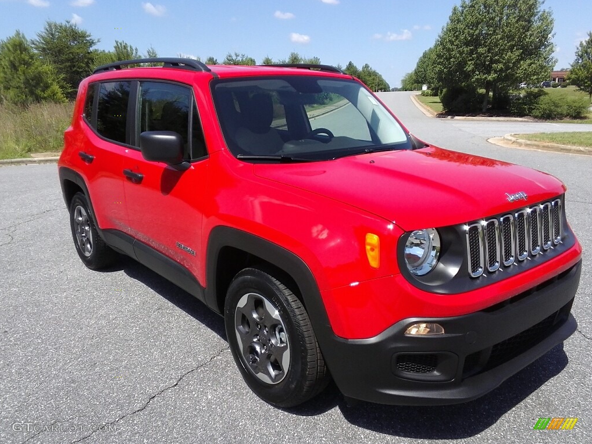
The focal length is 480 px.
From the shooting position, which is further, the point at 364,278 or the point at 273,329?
the point at 273,329

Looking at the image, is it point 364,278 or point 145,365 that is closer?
point 364,278

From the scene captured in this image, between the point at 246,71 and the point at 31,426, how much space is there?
2604 millimetres

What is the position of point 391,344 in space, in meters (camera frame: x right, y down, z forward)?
(0.41, 0.54, 2.11)

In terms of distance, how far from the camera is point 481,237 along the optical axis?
223 centimetres

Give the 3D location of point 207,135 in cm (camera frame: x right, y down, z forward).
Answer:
(-55, -54, 303)

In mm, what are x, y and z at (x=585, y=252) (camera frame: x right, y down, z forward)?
(2970, 313, 4949)

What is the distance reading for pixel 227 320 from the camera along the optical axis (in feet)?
9.57

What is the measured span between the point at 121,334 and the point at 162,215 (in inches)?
40.4

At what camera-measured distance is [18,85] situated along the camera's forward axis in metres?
28.3

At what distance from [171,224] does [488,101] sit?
34334 millimetres

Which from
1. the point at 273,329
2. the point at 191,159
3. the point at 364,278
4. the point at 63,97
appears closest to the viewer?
the point at 364,278

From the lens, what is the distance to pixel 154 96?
3592 millimetres

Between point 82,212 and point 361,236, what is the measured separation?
3696 millimetres

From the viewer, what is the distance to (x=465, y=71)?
3092 centimetres

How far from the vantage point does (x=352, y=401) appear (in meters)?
2.39

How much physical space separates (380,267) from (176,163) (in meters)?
1.64

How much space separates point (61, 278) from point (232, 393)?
109 inches

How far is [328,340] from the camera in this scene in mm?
2258

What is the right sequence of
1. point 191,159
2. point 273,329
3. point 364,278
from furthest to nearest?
point 191,159, point 273,329, point 364,278

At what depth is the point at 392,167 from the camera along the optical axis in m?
2.78

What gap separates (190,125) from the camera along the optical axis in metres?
3.18
